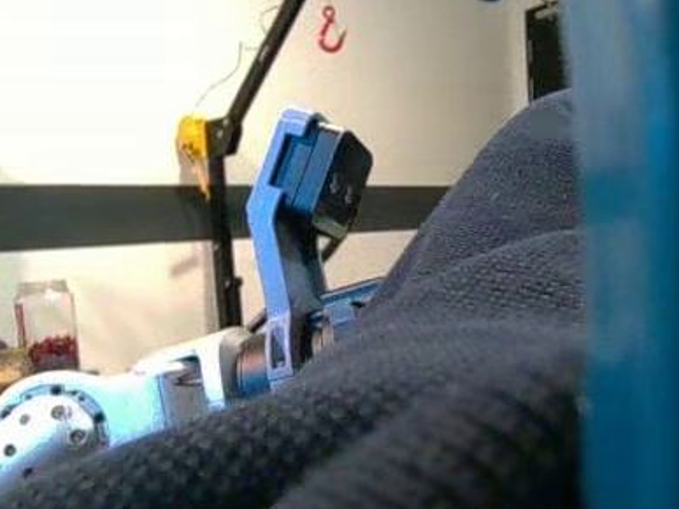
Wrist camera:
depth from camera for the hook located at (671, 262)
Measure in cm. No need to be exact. 6 centimetres
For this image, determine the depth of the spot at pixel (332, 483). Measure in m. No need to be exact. 0.06 metres
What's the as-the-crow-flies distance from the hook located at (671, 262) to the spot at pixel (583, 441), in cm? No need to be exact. 2 centimetres
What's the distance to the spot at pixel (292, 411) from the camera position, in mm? 75 millimetres
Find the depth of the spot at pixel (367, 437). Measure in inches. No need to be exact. 3 inches
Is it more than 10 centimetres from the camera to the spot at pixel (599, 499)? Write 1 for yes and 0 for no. 0
